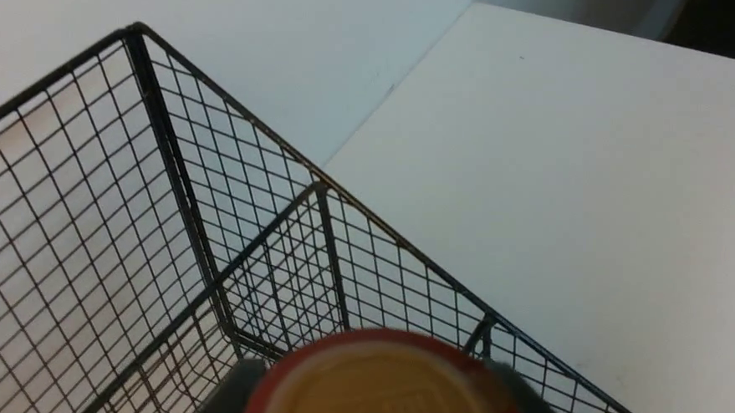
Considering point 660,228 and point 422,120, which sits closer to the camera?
point 660,228

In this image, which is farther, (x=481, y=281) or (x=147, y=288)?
(x=481, y=281)

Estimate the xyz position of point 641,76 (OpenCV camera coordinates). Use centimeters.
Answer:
(25.5, -12.1, 71.1)

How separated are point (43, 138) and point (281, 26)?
0.211 meters

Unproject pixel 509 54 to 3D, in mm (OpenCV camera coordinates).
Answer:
(141, -151, 756)

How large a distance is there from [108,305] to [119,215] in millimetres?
59

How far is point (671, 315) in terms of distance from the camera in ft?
1.656

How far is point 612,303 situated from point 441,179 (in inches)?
6.97

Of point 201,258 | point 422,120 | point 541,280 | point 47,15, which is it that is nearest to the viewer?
point 47,15

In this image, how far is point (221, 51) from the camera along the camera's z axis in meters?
0.469

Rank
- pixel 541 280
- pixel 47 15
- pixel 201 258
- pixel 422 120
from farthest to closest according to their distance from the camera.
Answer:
pixel 422 120
pixel 541 280
pixel 201 258
pixel 47 15

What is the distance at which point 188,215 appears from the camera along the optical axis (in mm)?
421

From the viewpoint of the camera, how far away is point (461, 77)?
73.2cm

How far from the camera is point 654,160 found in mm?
624

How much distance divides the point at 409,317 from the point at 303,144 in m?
0.163

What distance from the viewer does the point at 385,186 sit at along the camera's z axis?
0.625 m

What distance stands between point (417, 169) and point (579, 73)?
0.665 ft

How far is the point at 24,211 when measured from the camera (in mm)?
359

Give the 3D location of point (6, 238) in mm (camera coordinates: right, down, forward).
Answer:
(-171, 15, 357)

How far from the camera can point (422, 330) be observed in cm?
51.2

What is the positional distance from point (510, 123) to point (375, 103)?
4.77 inches

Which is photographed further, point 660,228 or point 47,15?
point 660,228

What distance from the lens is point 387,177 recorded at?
0.634m
